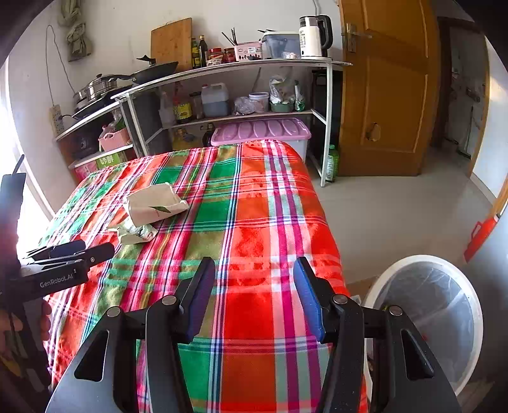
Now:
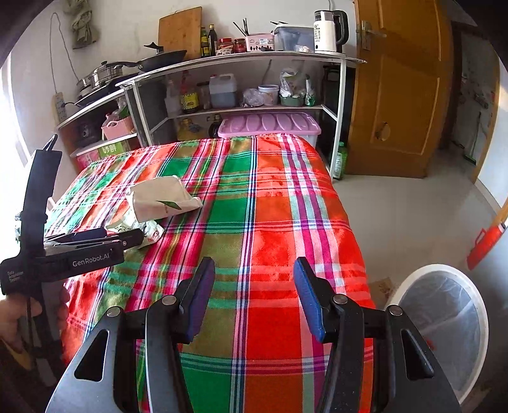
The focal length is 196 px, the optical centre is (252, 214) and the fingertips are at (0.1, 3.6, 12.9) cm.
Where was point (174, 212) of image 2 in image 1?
[165, 215]
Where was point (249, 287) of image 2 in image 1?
[228, 276]
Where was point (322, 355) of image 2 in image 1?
[293, 337]
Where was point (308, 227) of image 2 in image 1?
[283, 222]
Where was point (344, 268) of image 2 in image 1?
[315, 258]
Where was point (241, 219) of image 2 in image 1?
[223, 218]
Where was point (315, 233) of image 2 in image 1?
[290, 227]
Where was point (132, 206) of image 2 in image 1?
[128, 213]
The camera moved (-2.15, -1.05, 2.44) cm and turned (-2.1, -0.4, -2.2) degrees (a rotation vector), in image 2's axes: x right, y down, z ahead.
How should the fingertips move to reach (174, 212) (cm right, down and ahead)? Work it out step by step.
Same point in image 1: (165, 215)
Lens distortion: small
Without the rotation = (165, 215) rotated by (2.1, 0.4, 2.2) degrees = (167, 205)
Disparity in x = 167 - 174 = -7 px, too small to triangulate
Depth by eye ≈ 20.9 cm
Right of the camera ≈ -8.8 cm
Down from the camera ≈ -0.2 cm
From the fingertips = (right, down, depth) - fingertips = (-8.8, -0.2, 20.9) - (0.1, 3.6, 12.9) = (-8.9, -3.8, 8.0) cm
Between the fingers? no
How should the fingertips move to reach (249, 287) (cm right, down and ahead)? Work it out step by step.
Same point in image 1: (228, 276)
Lens distortion: small
Without the rotation = (228, 276) rotated by (2.1, 0.4, 2.2) degrees = (227, 267)
Disparity in x = 227 - 249 = -22 px
Pixels from centre = 227 - 252 = -25 px
Depth = (focal length × move right - pixels from centre × move ahead) / disparity = (196 × (-2.15) - (-25) × 2.44) / (-22) = (-421.4 - (-61)) / (-22) = -360.4 / (-22) = 16.4 cm
Right of the camera ≈ -0.2 cm
Down from the camera ≈ 6.5 cm
From the fingertips = (right, down, depth) - fingertips = (-0.2, 6.5, 16.4) - (0.1, 3.6, 12.9) = (-0.3, 2.9, 3.5) cm
Between the fingers? no
